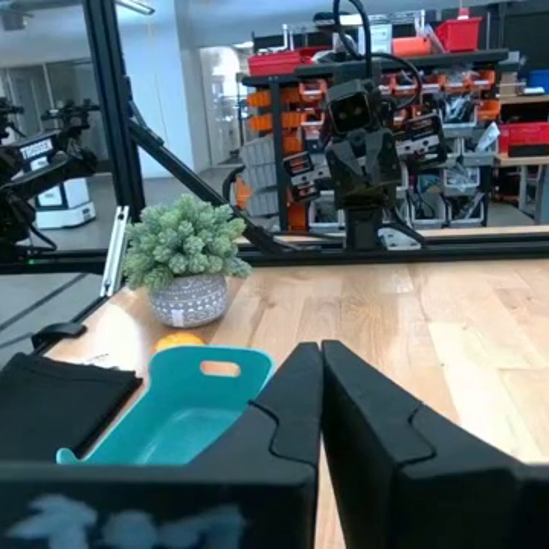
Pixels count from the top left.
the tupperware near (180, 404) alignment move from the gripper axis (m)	left by 0.082 and down by 0.182
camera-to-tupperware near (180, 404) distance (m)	0.399
